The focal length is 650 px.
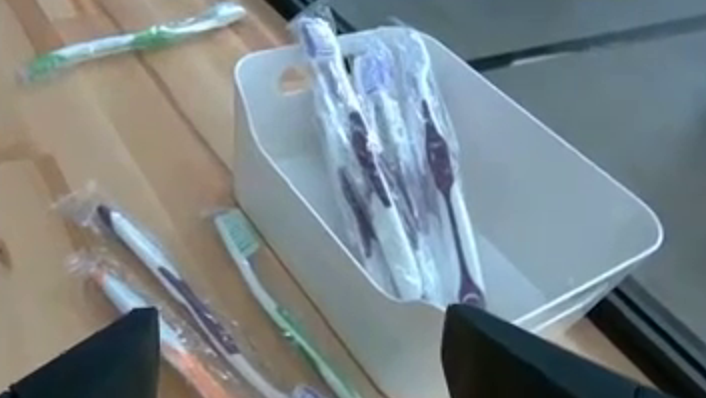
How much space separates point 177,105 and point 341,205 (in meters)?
0.160

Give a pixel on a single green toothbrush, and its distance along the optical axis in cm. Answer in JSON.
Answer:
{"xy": [135, 43], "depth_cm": 46.5}

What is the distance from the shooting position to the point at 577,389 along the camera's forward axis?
7.8cm

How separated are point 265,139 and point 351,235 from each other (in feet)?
0.285

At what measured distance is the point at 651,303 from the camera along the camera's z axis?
381 mm

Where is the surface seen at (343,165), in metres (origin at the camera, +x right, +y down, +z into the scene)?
(-0.007, -0.017, 0.338)

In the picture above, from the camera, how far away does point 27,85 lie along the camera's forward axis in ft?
1.348

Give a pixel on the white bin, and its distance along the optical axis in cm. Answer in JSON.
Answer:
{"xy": [559, 205], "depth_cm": 35.8}

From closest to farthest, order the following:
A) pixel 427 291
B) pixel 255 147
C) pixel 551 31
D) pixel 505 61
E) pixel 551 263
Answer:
pixel 427 291, pixel 255 147, pixel 551 263, pixel 505 61, pixel 551 31

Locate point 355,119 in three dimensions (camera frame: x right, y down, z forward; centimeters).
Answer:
(0.0, -4.1, 34.2)

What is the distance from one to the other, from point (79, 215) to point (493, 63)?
2.253 meters

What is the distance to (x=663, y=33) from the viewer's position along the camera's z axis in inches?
115.73

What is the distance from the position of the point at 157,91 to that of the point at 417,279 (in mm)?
243

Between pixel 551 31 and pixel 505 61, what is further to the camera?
pixel 551 31

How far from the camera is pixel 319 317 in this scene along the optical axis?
0.332 m

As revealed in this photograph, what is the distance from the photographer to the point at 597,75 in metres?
2.559

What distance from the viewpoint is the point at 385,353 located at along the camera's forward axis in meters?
0.294

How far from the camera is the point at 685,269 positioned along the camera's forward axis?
186.5cm

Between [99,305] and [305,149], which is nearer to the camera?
[99,305]
